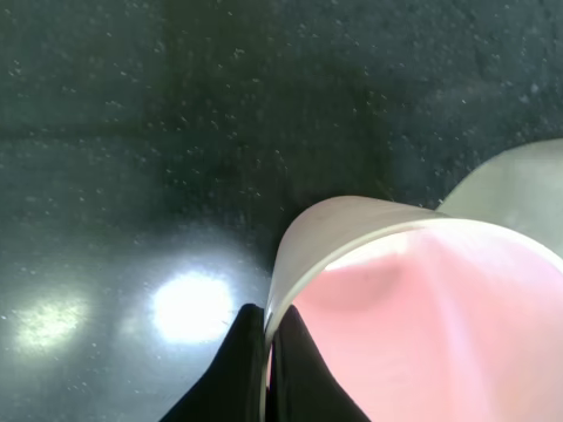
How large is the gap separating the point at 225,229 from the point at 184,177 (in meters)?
0.027

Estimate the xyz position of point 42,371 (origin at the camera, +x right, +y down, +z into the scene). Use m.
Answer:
(-0.096, 0.065, 0.144)

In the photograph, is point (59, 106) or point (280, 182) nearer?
point (59, 106)

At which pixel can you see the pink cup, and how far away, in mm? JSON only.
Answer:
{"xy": [432, 317], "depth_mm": 151}

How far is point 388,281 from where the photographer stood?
0.173m

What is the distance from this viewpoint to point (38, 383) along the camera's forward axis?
143mm

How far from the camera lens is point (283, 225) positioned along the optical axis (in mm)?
167

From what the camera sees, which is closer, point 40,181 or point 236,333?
point 236,333

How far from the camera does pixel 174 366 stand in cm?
16.1

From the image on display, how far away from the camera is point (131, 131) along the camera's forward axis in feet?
0.463

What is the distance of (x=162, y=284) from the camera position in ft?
0.504

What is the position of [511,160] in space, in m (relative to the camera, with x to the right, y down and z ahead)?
(0.116, -0.026, 0.202)

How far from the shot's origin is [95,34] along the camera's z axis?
0.434ft

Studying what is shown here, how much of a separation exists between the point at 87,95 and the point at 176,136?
0.116 feet

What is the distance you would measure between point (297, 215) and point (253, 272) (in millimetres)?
31

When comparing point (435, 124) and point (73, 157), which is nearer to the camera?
point (73, 157)

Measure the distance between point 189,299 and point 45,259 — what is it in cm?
5.8

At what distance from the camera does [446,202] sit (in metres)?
0.193
